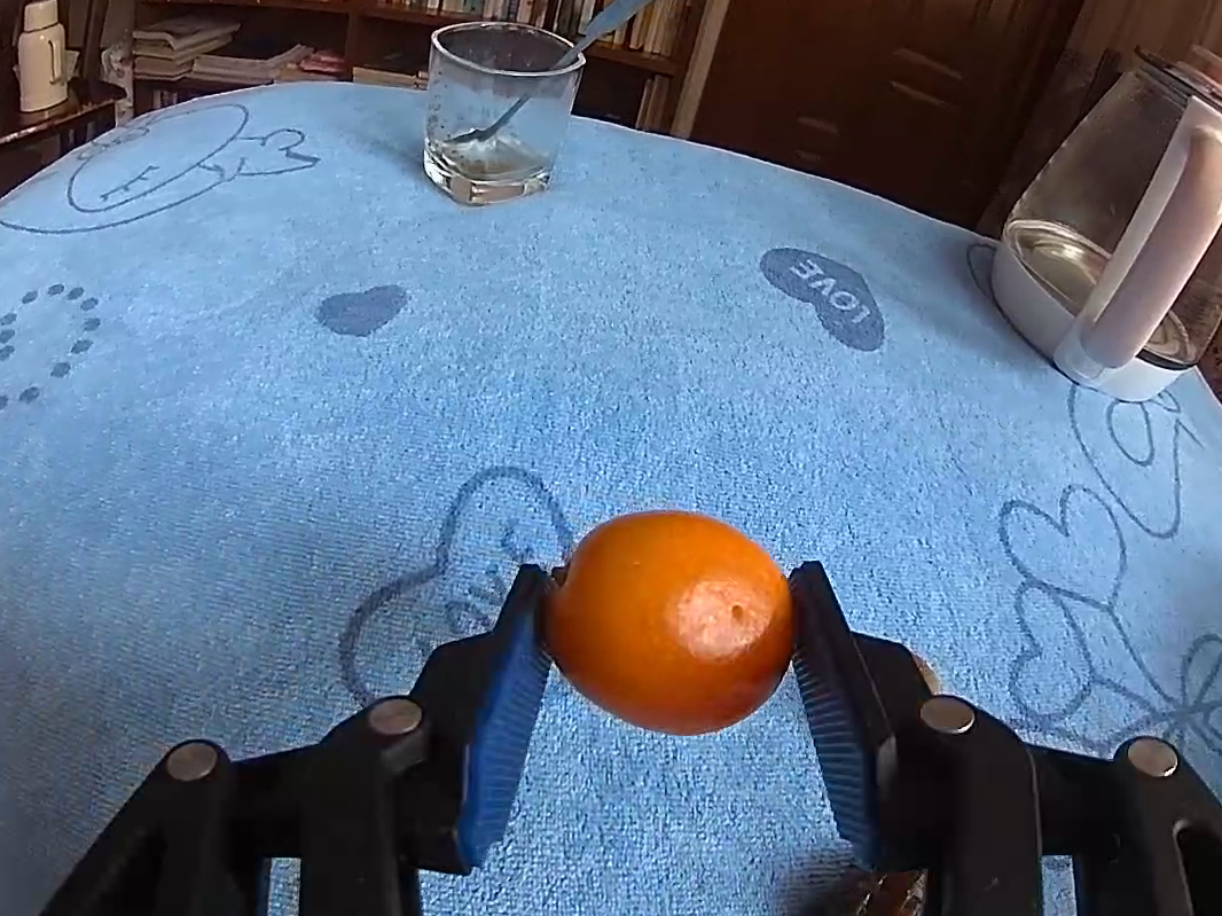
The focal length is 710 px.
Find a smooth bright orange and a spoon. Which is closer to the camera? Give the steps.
Smooth bright orange: pixel (667, 609), depth ≈ 9.8 cm
Spoon: pixel (623, 9), depth ≈ 26.0 cm
Depths: 9.8 < 26.0
Closer: smooth bright orange
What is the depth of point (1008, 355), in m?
0.350
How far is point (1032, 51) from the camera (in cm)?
145.8
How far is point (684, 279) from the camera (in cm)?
31.6
